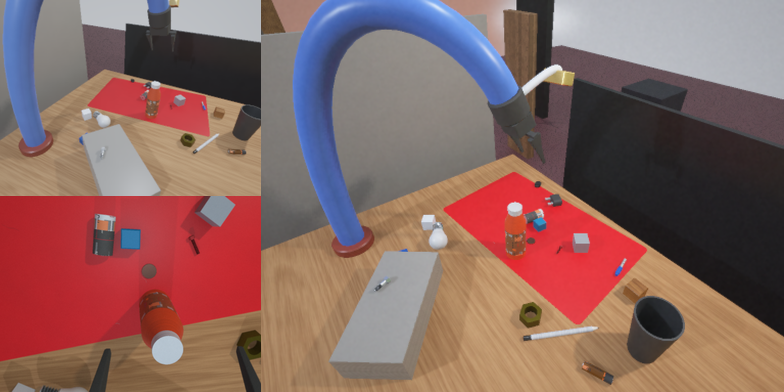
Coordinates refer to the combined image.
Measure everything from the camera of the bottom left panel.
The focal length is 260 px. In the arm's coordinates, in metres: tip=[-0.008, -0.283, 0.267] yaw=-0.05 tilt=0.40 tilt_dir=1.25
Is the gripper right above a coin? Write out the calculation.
Coin: pixel (149, 271)
Spot straight below the gripper: (147, 270)
Gap right in the image: about 0.001 m
Gap up in the image: about -0.001 m
Image right, in the arm's axes = (cos(yaw), sin(yaw)) = (cos(-0.05), sin(-0.05)) = (0.999, -0.050)
Image up, in the arm's axes = (-sin(yaw), cos(yaw)) = (0.050, 0.999)
Move = gap right * image right + gap up * image up = 0.001 * (0.999, -0.050) + (-0.001) * (0.050, 0.999) = (0.001, -0.001) m
Target = tip + move = (-0.008, -0.283) + (0.001, -0.001) = (-0.007, -0.284) m
Length of the move = sqrt(0.001^2 + (-0.001)^2) = 0.001 m
Lined up (within 0.02 m)? 0.001 < 0.02, so yes
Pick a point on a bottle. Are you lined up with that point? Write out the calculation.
Bottle: pixel (161, 326)
Spot straight below the gripper: (147, 270)
Gap right in the image: about 0.005 m
Gap up in the image: about -0.037 m
Image right, in the arm's axes = (cos(yaw), sin(yaw)) = (cos(-0.05), sin(-0.05)) = (0.999, -0.050)
Image up, in the arm's axes = (-sin(yaw), cos(yaw)) = (0.050, 0.999)
Move = gap right * image right + gap up * image up = 0.005 * (0.999, -0.050) + (-0.037) * (0.050, 0.999) = (0.003, -0.037) m
Target = tip + move = (-0.008, -0.283) + (0.003, -0.037) = (-0.005, -0.320) m
Length of the move = sqrt(0.003^2 + (-0.037)^2) = 0.037 m
Lined up (within 0.02 m)? 0.037 >= 0.02, so no
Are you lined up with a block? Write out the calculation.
Block: pixel (215, 209)
Spot straight below the gripper: (147, 270)
Gap right in the image: about 0.085 m
Gap up in the image: about 0.079 m
Image right, in the arm's axes = (cos(yaw), sin(yaw)) = (cos(-0.05), sin(-0.05)) = (0.999, -0.050)
Image up, in the arm's axes = (-sin(yaw), cos(yaw)) = (0.050, 0.999)
Move = gap right * image right + gap up * image up = 0.085 * (0.999, -0.050) + 0.079 * (0.050, 0.999) = (0.089, 0.075) m
Target = tip + move = (-0.008, -0.283) + (0.089, 0.075) = (0.081, -0.208) m
Length of the move = sqrt(0.089^2 + 0.075^2) = 0.116 m
Lined up (within 0.02 m)? 0.116 >= 0.02, so no
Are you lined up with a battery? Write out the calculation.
Battery: pixel (103, 235)
Spot straight below the gripper: (147, 270)
Gap right in the image: about -0.055 m
Gap up in the image: about 0.051 m
Image right, in the arm's axes = (cos(yaw), sin(yaw)) = (cos(-0.05), sin(-0.05)) = (0.999, -0.050)
Image up, in the arm's axes = (-sin(yaw), cos(yaw)) = (0.050, 0.999)
Move = gap right * image right + gap up * image up = -0.055 * (0.999, -0.050) + 0.051 * (0.050, 0.999) = (-0.052, 0.054) m
Target = tip + move = (-0.008, -0.283) + (-0.052, 0.054) = (-0.060, -0.229) m
Length of the move = sqrt((-0.052)^2 + 0.054^2) = 0.075 m
Lined up (within 0.02 m)? 0.075 >= 0.02, so no
